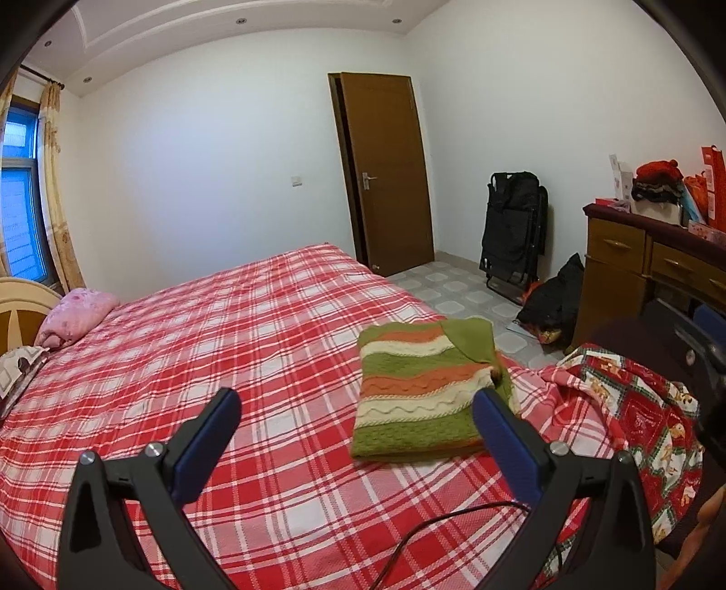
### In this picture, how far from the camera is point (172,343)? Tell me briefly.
26 inches.

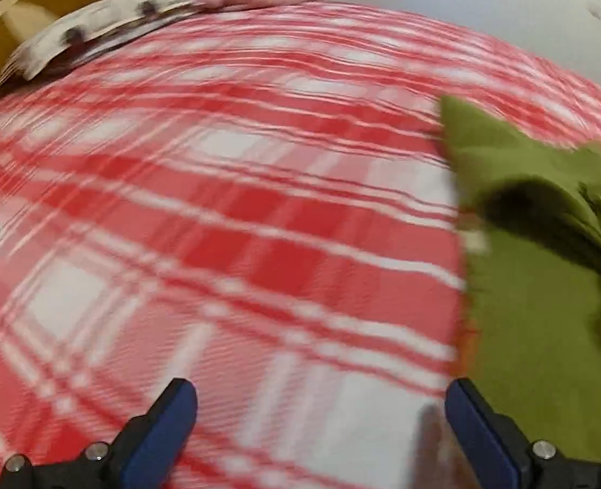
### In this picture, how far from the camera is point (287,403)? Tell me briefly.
5 inches.

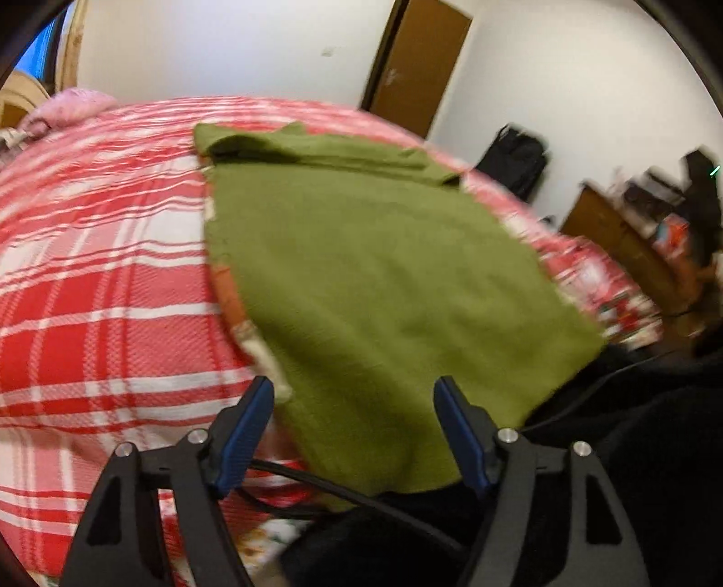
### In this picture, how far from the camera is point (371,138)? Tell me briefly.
25 inches.

